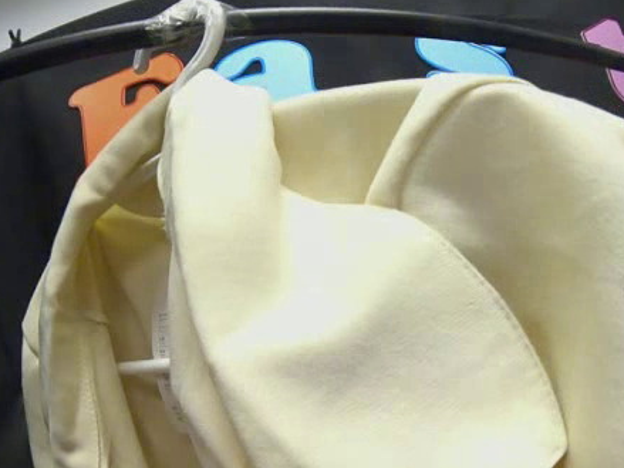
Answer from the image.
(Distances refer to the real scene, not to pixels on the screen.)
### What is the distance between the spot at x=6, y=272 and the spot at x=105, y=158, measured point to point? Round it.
Around 97 cm.

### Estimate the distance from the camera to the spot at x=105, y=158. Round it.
Around 19 cm.

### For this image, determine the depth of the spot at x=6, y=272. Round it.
Around 91 cm.

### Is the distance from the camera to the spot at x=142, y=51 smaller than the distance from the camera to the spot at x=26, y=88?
Yes.

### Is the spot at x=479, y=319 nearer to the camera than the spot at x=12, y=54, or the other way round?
The spot at x=479, y=319.

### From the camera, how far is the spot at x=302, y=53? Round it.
Around 87 cm.

